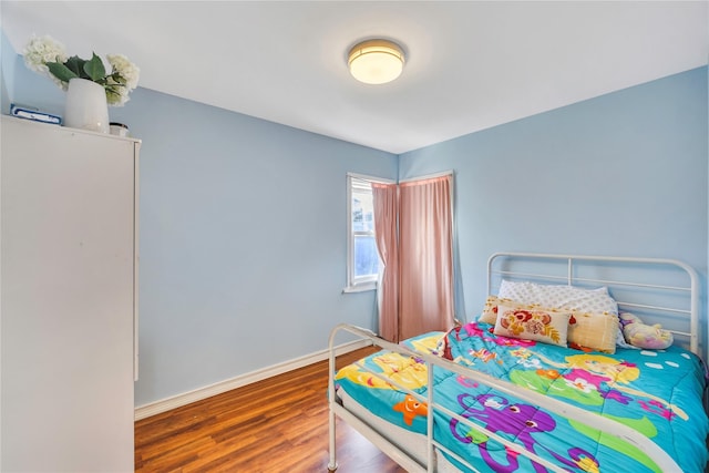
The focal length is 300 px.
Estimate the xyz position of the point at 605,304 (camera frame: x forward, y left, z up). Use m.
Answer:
(2.11, -1.77, -0.48)

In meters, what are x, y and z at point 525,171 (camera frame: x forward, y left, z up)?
(2.71, -1.55, 0.59)

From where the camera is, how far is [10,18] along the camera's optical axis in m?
1.49

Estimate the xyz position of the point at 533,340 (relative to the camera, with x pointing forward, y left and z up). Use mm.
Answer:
(2105, -1259, -733)

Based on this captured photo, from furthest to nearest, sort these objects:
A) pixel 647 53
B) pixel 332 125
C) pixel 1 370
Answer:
pixel 332 125 > pixel 647 53 > pixel 1 370

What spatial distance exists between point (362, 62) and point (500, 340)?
202cm

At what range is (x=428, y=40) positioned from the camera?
1.63 meters

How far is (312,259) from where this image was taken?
3.09 metres

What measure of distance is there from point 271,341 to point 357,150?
224 cm

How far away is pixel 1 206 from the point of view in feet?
3.57

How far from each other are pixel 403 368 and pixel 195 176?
209 centimetres

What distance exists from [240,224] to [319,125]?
118 cm

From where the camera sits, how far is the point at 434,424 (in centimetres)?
123

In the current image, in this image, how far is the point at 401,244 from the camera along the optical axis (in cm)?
371

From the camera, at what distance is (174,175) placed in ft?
7.50

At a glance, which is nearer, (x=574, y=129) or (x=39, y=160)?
(x=39, y=160)

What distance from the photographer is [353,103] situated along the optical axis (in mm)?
2393

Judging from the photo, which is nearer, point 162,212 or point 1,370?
point 1,370

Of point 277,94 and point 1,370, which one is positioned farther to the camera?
point 277,94

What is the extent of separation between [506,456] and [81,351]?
1680mm

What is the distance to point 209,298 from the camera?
97.2 inches

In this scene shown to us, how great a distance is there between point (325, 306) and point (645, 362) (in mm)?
2474

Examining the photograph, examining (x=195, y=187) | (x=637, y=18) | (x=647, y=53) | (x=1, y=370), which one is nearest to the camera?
(x=1, y=370)
